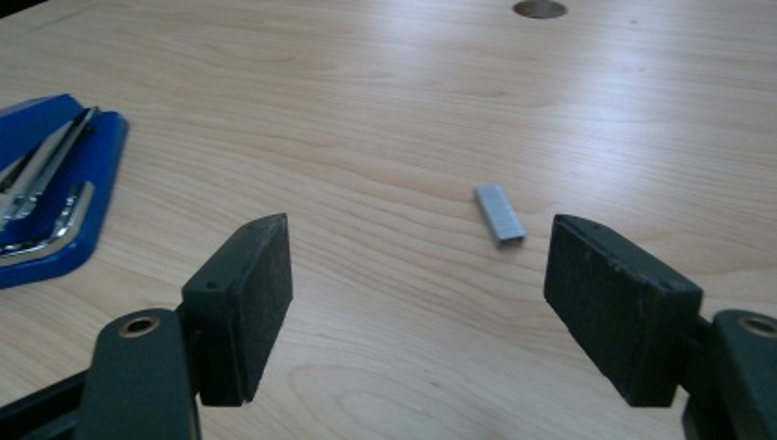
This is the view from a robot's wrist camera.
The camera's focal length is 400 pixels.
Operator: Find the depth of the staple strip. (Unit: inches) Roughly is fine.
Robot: 7 inches
